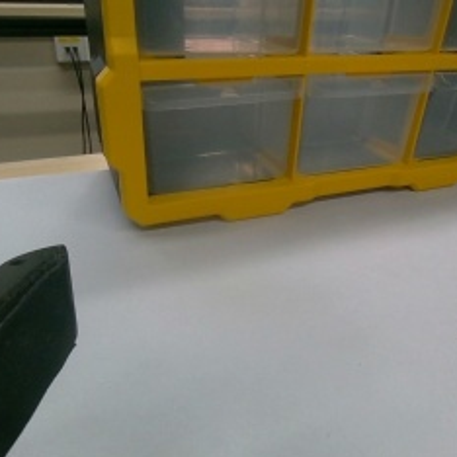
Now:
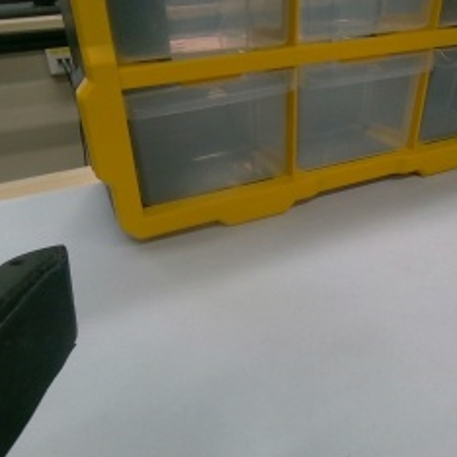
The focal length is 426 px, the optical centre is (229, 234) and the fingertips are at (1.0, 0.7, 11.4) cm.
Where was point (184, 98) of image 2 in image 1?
[197, 95]
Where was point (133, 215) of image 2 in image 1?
[139, 203]
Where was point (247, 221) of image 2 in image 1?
[245, 218]
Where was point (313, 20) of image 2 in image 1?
[324, 33]
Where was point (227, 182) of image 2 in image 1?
[229, 180]
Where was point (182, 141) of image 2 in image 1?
[190, 137]
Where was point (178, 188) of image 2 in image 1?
[182, 181]
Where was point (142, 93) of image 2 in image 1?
[159, 86]
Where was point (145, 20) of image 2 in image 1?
[168, 18]
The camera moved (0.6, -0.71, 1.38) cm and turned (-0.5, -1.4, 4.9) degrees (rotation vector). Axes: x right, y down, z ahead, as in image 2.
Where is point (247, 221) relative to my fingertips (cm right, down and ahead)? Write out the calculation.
Same point in image 1: (245, 218)
Lens distortion: small
Corrected for the turn = (245, 218) rotated by (0.5, 1.4, -4.9) degrees = (254, 213)
Disparity in y = 213 − 221 = -8 px, too small to triangulate
Estimated depth ≈ 32.1 cm
Right of the camera = (x − centre x) × depth / focal length = (247 − 229) × 32.1 / 426 = 1.4 cm
Down from the camera = (y − centre y) × depth / focal length = (221 − 234) × 32.1 / 426 = -1.0 cm
From the fingertips = (right, down, depth) − fingertips = (1.4, -1.0, 32.1) − (1.0, 0.7, 11.4) = (0.4, -1.7, 20.7) cm
Between the fingers? no
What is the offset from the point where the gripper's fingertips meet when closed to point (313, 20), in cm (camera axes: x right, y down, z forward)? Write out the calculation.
Same point in image 1: (324, 33)
Lens distortion: small
Corrected for the turn = (324, 33) rotated by (0.5, 1.4, -4.9) degrees = (318, 19)
Disparity in x = 318 − 313 = 5 px, too small to triangulate
Estimated depth ≈ 28.1 cm
Right of the camera ≈ 5.6 cm
Down from the camera ≈ -14.3 cm
From the fingertips = (right, down, depth) − fingertips = (5.6, -14.3, 28.1) − (1.0, 0.7, 11.4) = (4.6, -15.0, 16.7) cm
Between the fingers? no
